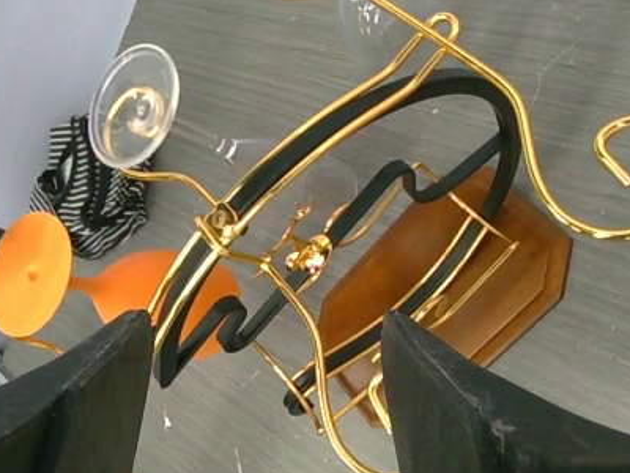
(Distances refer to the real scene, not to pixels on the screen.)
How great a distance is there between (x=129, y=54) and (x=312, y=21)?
0.334 m

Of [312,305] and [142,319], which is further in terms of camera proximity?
[312,305]

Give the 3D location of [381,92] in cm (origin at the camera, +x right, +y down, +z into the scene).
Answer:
(2.9, -6.4, 27.7)

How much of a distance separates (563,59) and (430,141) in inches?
4.68

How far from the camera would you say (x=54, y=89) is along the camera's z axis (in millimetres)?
818

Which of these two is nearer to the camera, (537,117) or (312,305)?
(537,117)

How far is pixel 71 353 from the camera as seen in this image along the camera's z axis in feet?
0.357

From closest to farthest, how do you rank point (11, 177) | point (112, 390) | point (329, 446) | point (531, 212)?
point (112, 390), point (531, 212), point (329, 446), point (11, 177)

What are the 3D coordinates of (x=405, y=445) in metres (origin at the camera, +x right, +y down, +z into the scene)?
(0.018, 0.041, 0.123)

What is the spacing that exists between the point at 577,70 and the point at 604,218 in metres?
0.118

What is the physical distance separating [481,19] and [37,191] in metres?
0.577

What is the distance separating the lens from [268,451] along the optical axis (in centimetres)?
57.7

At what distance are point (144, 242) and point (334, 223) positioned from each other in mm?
431

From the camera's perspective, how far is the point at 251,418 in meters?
0.594

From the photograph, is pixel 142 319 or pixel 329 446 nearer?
pixel 142 319

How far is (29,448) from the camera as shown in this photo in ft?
0.243

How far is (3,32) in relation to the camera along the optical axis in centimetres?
74.1

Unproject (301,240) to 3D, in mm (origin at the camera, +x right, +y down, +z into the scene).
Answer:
(-7, 2, 323)

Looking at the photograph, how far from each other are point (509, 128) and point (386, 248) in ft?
0.592

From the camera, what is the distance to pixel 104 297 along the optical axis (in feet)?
1.335

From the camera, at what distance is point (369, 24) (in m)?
0.404

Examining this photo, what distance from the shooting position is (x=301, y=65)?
0.634 meters

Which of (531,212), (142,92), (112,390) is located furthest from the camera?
(531,212)
